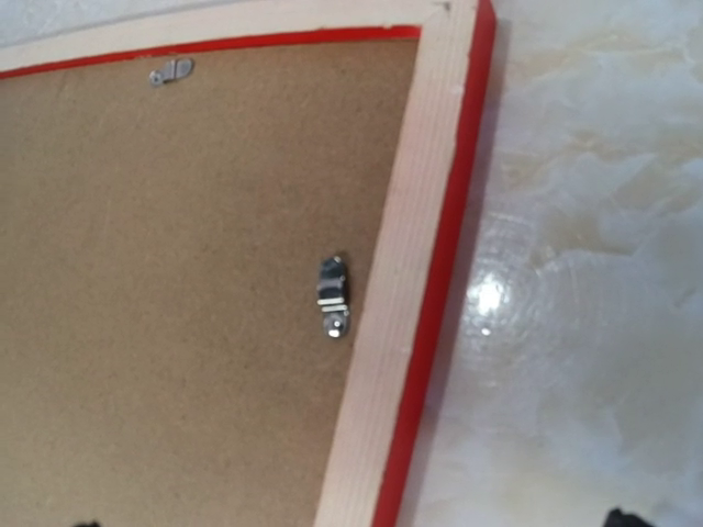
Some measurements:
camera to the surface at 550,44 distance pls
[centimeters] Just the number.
15.8
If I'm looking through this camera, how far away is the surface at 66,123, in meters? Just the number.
0.242
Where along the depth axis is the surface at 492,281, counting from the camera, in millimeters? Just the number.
153
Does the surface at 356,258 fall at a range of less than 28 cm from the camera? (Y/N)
Y
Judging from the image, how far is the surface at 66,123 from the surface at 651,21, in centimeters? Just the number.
24.2
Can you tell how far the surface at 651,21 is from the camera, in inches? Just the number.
5.7
